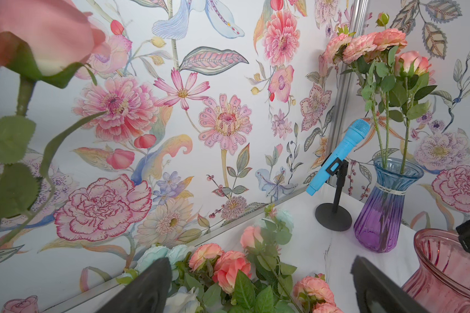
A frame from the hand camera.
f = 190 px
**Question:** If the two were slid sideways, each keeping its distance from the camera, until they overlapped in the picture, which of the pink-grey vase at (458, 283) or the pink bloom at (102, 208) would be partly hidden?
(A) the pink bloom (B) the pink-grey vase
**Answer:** A

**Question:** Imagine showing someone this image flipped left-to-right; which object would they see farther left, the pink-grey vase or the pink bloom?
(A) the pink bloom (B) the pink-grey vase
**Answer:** B

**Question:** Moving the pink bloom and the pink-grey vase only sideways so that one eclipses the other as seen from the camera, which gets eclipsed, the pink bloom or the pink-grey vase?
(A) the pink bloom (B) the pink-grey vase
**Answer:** A

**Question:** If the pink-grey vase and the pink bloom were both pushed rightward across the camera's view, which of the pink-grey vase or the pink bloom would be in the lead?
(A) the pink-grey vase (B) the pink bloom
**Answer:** A

